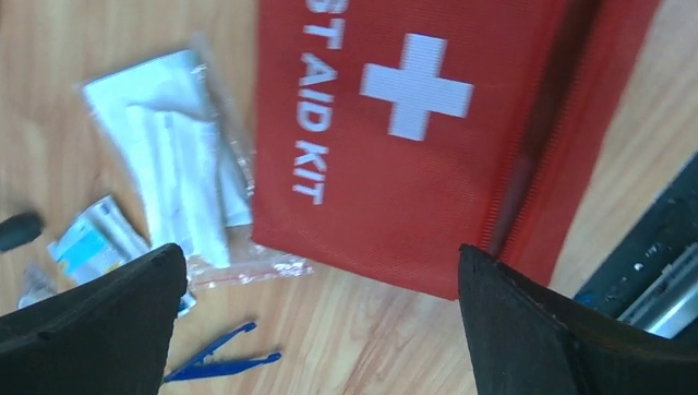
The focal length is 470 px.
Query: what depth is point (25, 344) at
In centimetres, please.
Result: 7.3 cm
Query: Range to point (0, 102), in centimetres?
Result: 26.1 cm
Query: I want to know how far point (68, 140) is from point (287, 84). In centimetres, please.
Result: 15.7 cm
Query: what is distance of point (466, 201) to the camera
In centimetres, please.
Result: 18.1 cm
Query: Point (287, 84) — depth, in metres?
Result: 0.180 m
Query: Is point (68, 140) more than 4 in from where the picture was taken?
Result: yes
